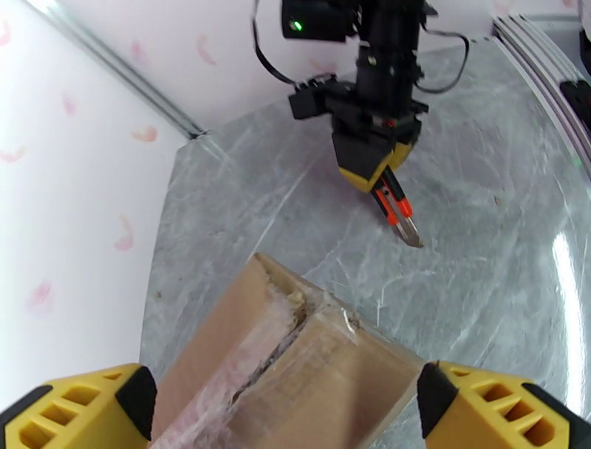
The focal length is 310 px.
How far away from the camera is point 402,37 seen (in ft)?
0.676

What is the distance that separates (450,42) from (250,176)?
1.449 feet

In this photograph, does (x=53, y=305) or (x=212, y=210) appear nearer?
(x=53, y=305)

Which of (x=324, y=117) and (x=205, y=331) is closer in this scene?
(x=205, y=331)

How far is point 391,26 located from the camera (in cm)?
20.1

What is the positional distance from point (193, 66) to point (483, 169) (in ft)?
1.834

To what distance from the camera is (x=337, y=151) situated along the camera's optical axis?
29.3 cm

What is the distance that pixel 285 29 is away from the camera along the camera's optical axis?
9.02 inches

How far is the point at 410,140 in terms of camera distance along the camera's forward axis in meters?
0.284

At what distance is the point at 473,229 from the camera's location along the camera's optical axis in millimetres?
289

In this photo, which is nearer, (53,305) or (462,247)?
(462,247)

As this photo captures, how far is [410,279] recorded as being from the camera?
0.307m

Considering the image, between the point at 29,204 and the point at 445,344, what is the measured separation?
1.908ft

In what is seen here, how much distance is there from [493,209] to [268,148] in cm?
35.8

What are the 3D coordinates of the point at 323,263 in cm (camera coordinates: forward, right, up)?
(36.9, 4.2, -3.8)

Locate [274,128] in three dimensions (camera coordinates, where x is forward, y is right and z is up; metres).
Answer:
(0.521, -0.024, 0.178)

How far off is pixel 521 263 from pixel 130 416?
0.336m

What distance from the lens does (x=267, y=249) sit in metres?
0.420

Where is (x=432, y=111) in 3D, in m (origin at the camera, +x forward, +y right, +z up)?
(0.372, 0.200, 0.167)

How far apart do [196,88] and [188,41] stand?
0.121m

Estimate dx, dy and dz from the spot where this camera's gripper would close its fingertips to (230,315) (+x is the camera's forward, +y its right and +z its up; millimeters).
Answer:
(105, -40, -6)

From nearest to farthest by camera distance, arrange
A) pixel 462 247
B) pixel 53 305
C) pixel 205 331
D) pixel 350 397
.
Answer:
pixel 350 397 < pixel 205 331 < pixel 462 247 < pixel 53 305

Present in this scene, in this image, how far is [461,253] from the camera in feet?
0.942

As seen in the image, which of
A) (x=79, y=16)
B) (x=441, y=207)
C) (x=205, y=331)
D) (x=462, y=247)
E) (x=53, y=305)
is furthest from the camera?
(x=79, y=16)

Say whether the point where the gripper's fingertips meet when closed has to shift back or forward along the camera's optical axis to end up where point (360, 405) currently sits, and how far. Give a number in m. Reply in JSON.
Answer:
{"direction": "forward", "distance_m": 0.047}

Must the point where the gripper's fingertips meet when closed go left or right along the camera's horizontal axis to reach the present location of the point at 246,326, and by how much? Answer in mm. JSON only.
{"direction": "left", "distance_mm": 28}

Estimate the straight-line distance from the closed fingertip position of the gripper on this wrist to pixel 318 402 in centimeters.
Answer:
7.1
